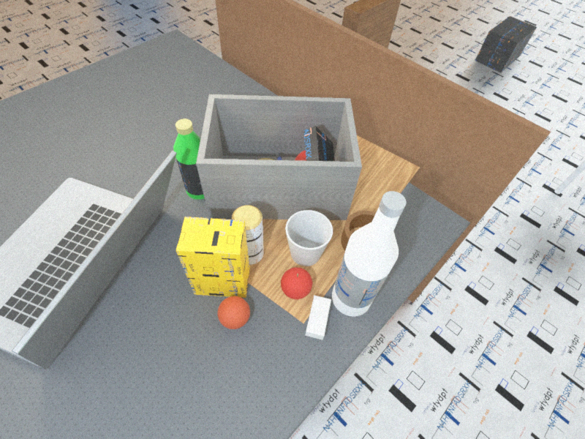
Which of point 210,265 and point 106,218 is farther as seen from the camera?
point 106,218

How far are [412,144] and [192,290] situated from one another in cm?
72.5

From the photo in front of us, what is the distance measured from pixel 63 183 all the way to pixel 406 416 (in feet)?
4.157

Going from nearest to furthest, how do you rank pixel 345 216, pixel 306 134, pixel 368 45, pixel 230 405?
pixel 230 405 → pixel 306 134 → pixel 345 216 → pixel 368 45

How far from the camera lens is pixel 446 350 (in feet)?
4.609

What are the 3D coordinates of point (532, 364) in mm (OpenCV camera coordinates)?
(911, 548, 1389)

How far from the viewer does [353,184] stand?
27.96 inches

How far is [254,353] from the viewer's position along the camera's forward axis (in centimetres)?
63.6

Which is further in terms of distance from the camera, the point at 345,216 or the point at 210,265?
the point at 345,216

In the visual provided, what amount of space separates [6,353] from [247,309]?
41.0 cm

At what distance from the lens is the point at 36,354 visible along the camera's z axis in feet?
1.620

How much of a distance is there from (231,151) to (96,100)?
0.435 m

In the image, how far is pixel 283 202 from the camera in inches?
29.61

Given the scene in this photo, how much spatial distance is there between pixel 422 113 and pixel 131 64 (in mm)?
861

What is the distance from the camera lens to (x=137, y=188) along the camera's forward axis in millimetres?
834

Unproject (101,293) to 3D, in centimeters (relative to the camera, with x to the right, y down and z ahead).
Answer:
(-35.2, 13.5, 67.3)

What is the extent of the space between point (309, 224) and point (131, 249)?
0.354 meters

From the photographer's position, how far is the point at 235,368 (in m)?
0.621

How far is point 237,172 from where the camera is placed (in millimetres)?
676

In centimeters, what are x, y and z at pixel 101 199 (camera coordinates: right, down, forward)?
(-41.6, -4.4, 79.7)

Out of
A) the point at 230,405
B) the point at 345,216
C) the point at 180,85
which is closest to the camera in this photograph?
the point at 230,405

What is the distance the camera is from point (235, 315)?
0.620 m
